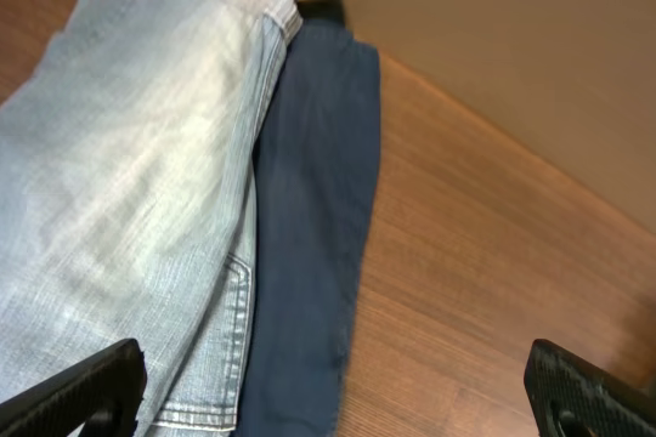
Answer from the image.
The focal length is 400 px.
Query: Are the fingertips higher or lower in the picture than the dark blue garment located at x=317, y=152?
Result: Lower.
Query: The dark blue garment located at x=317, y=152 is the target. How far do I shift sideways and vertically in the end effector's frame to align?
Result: 1.8 cm to the left, 2.6 cm down.
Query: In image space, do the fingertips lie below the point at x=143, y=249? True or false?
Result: True.
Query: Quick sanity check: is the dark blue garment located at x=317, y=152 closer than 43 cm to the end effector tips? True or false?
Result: True.
